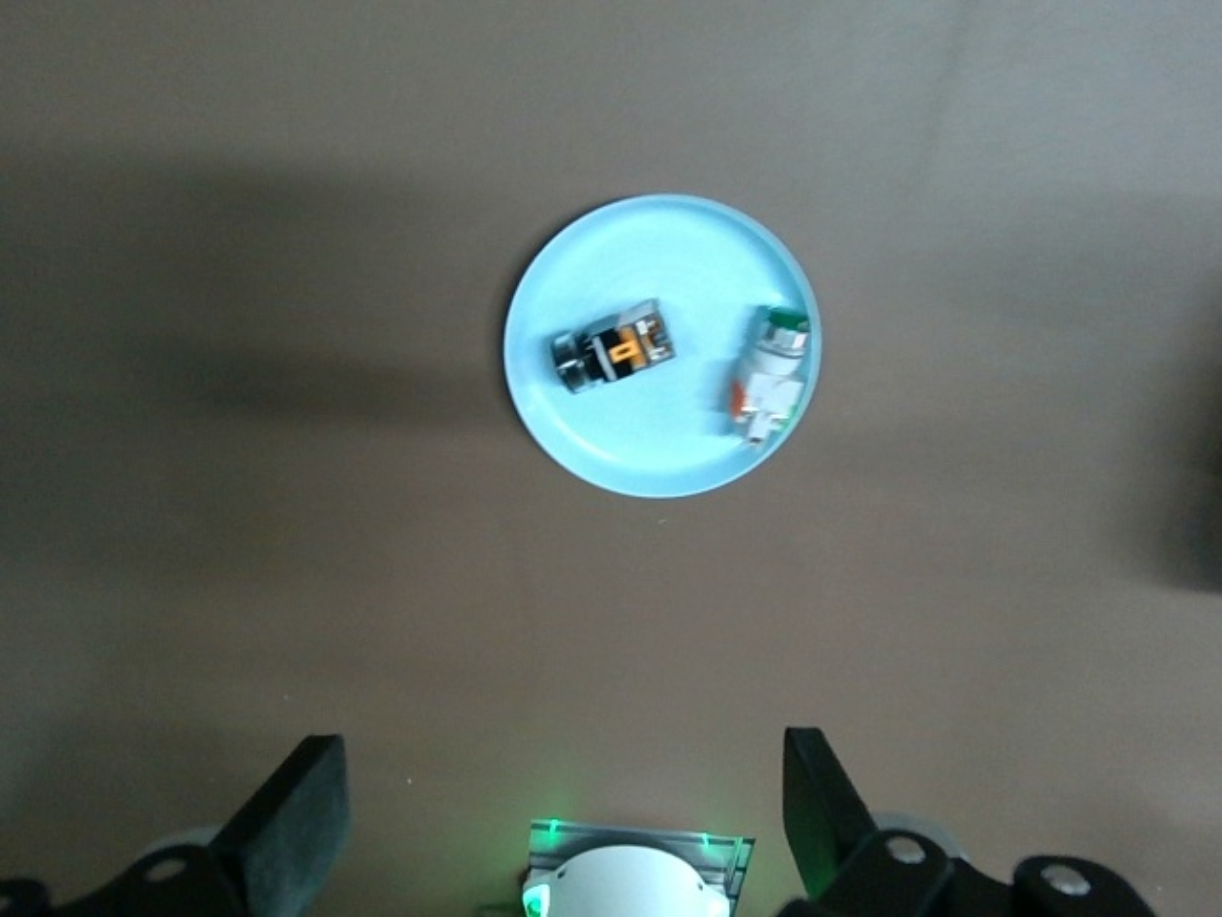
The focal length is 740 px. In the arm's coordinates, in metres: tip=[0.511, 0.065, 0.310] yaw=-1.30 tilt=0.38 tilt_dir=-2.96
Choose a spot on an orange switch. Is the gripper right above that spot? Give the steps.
Orange switch: at (619, 352)
Spot straight below the gripper: (613, 350)
Gap right in the image ≈ 0.004 m
Gap up in the image ≈ -0.001 m
Image right, in the arm's axes = (cos(yaw), sin(yaw)) = (cos(-1.30), sin(-1.30)) = (0.267, -0.964)
Image up, in the arm's axes = (-sin(yaw), cos(yaw)) = (0.964, 0.267)
Move = gap right × image right + gap up × image up = 0.004 × (0.267, -0.964) + (-0.001) × (0.964, 0.267) = (0.000, -0.004) m
Target = tip + move = (0.511, 0.065) + (0.000, -0.004) = (0.511, 0.061) m
Distance to move = √(0.000² + (-0.004)²) = 0.004 m
Lined up (within 0.02 m)? 0.004 < 0.02, so yes
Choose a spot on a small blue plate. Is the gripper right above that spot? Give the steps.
Small blue plate: at (631, 449)
Spot straight below the gripper: (613, 350)
Gap right in the image ≈ 0.009 m
Gap up in the image ≈ -0.077 m
Image right, in the arm's axes = (cos(yaw), sin(yaw)) = (cos(-1.30), sin(-1.30)) = (0.267, -0.964)
Image up, in the arm's axes = (-sin(yaw), cos(yaw)) = (0.964, 0.267)
Move = gap right × image right + gap up × image up = 0.009 × (0.267, -0.964) + (-0.077) × (0.964, 0.267) = (-0.072, -0.029) m
Target = tip + move = (0.511, 0.065) + (-0.072, -0.029) = (0.439, 0.036) m
Distance to move = √((-0.072)² + (-0.029)²) = 0.078 m
Lined up (within 0.02 m)? 0.078 ≥ 0.02, so no
